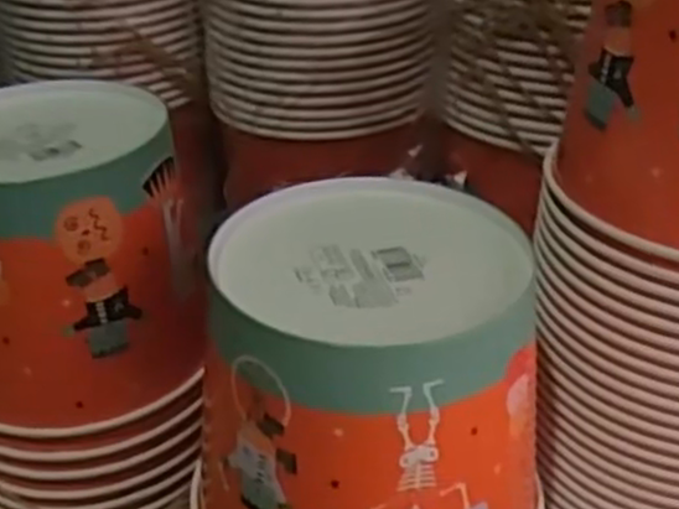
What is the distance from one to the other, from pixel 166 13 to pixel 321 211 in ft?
0.896

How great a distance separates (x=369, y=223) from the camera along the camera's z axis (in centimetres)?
40.3

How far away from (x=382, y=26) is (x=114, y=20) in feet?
0.586

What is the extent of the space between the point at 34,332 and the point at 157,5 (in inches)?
10.66

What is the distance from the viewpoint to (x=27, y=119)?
476mm

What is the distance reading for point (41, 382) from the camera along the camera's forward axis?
0.440 metres

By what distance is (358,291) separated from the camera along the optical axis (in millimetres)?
362

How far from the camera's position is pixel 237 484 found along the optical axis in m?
0.369

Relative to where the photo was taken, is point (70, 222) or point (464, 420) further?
point (70, 222)

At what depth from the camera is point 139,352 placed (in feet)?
1.491

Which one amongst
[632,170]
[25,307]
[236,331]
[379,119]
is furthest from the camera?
[379,119]

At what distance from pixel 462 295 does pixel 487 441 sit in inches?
2.25

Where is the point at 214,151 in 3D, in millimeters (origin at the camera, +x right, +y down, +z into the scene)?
(-93, -77, 674)

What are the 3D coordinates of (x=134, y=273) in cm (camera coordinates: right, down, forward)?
(-10.0, 0.9, 44.1)

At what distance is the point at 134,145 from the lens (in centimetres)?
45.6

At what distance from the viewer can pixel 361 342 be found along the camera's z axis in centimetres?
32.7

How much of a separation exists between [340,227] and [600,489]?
0.190 metres

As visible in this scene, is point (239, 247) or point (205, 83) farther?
point (205, 83)

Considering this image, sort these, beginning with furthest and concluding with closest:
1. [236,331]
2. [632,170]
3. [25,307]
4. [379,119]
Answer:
1. [379,119]
2. [25,307]
3. [632,170]
4. [236,331]

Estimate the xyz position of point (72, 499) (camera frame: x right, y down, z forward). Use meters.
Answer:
(-0.141, 0.129, 0.472)

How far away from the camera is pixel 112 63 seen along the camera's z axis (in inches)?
24.18

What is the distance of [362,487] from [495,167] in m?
0.317

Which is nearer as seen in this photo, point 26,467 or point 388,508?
point 388,508
